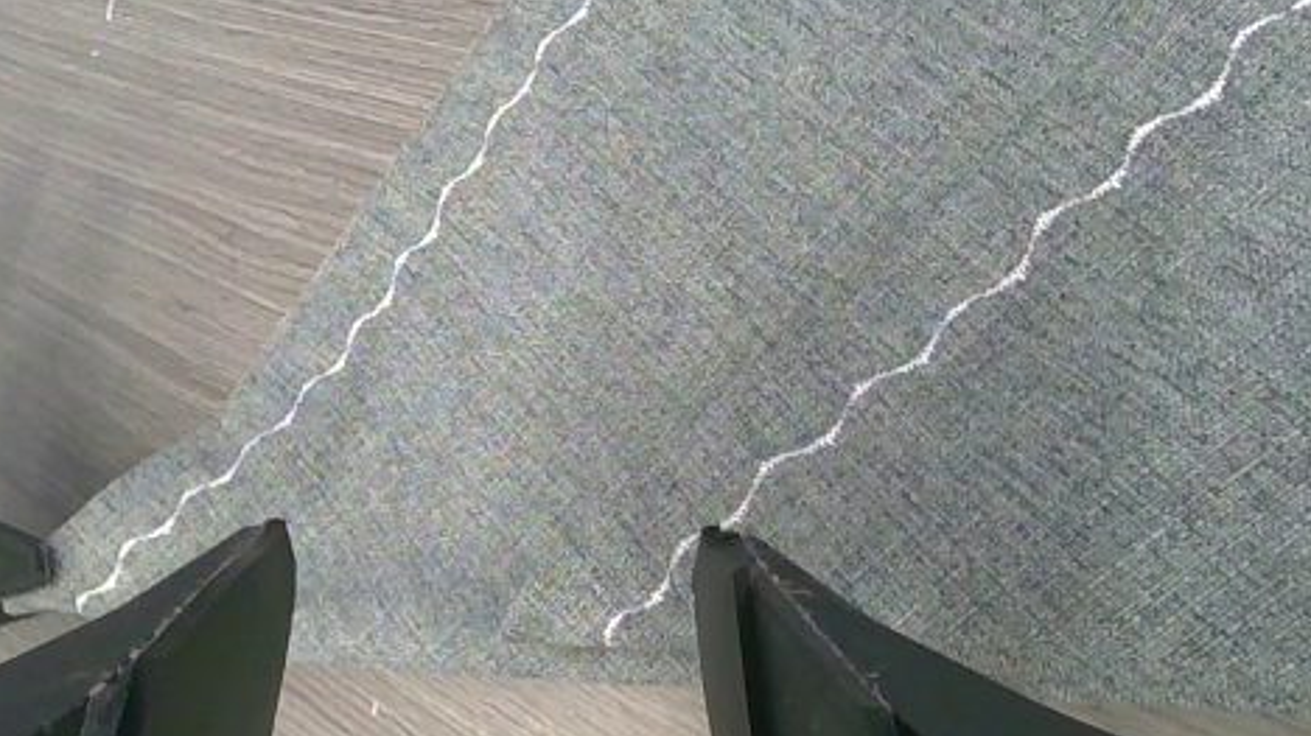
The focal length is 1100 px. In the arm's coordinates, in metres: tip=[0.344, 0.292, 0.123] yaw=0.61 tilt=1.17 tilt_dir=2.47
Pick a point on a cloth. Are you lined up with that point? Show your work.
Cloth: at (897, 20)
Where the gripper would land, going straight down: (770, 603)
Error right in the picture: about 0.036 m
Error up in the picture: about 0.121 m
Picture right, in the arm's axes = (cos(yaw), sin(yaw)) = (cos(0.61), sin(0.61)) = (0.820, 0.573)
Picture up, in the arm's axes = (-sin(yaw), cos(yaw)) = (-0.573, 0.820)
Move = error right * picture right + error up * picture up = 0.036 * (0.820, 0.573) + 0.121 * (-0.573, 0.820) = (-0.040, 0.120) m
Target = tip + move = (0.344, 0.292) + (-0.040, 0.120) = (0.304, 0.412) m
Distance to move = sqrt((-0.040)^2 + 0.120^2) = 0.126 m
Lined up (within 0.02 m)? 0.126 >= 0.02, so no
